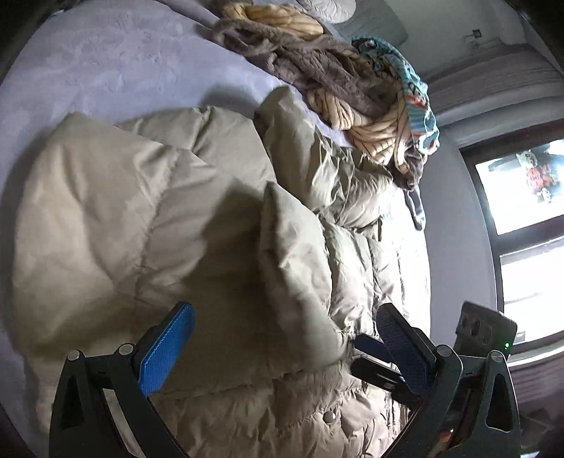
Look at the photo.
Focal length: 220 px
From where the picture was taken, the beige puffer coat at (176, 218) is about 12.9 cm away.
In this image, the depth of the point at (428, 232) is roughly 113.6 cm.
Along the camera's viewing axis, the point at (209, 126) is 14.8 cm out.
From the viewpoint of this photo, the point at (215, 183) is 14.9 cm away.
